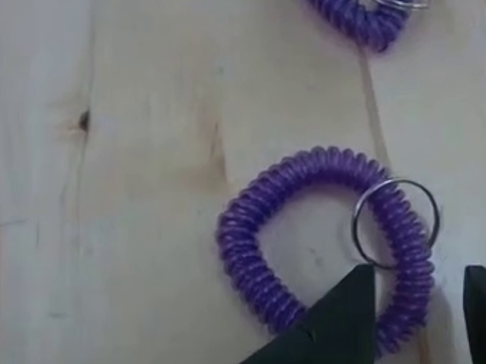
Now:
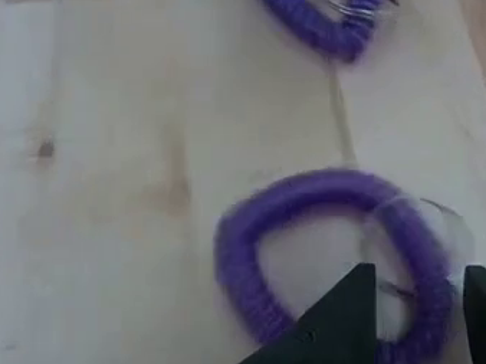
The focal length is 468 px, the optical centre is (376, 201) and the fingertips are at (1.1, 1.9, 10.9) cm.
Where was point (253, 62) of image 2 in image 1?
[287, 45]
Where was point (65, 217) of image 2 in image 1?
[105, 190]
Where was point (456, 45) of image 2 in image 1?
[483, 41]
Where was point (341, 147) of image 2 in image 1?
[371, 135]
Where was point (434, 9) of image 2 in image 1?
[463, 3]
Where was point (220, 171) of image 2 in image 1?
[254, 152]
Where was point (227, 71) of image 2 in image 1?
[262, 52]
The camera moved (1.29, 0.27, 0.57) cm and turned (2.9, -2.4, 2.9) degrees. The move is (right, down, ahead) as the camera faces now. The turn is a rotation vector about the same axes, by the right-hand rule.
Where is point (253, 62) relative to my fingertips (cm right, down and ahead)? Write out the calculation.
Same point in image 1: (287, 45)
Lens distortion: small
With the camera's turn undone = (287, 45) rotated by (-2.9, 2.4, -2.9) degrees = (301, 76)
Disparity in x = 301 − 253 = 48 px
Pixels from centre = 301 − 376 = -75 px
Depth = (focal length × move right − pixels from centre × move ahead) ÷ disparity = (468 × 1.29 − (-75) × 0.57) ÷ 48 = (603.72 − (-42.75)) ÷ 48 = 646.47 ÷ 48 = 13.5 cm
Right of the camera = (x − centre x) × depth ÷ focal length = (253 − 376) × 13.5 ÷ 468 = -3.5 cm
Down from the camera = (y − centre y) × depth ÷ focal length = (62 − 201) × 13.5 ÷ 468 = -4.0 cm
From the fingertips = (right, down, depth) − fingertips = (-3.5, -4.0, 13.5) − (1.1, 1.9, 10.9) = (-4.6, -5.9, 2.6) cm
Between the fingers? no
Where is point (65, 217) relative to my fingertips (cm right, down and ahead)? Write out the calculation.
Same point in image 1: (105, 190)
Lens distortion: small
With the camera's turn undone = (105, 190) rotated by (-2.9, 2.4, -2.9) degrees = (131, 227)
Disparity in x = 131 − 65 = 66 px
Pixels from centre = 131 − 376 = -245 px
Depth = (focal length × move right − pixels from centre × move ahead) ÷ disparity = (468 × 1.29 − (-245) × 0.57) ÷ 66 = (603.72 − (-139.65)) ÷ 66 = 743.37 ÷ 66 = 11.3 cm
Right of the camera = (x − centre x) × depth ÷ focal length = (65 − 376) × 11.3 ÷ 468 = -7.5 cm
Down from the camera = (y − centre y) × depth ÷ focal length = (217 − 201) × 11.3 ÷ 468 = 0.4 cm
From the fingertips = (right, down, depth) − fingertips = (-7.5, 0.4, 11.3) − (1.1, 1.9, 10.9) = (-8.6, -1.5, 0.4) cm
Between the fingers? no
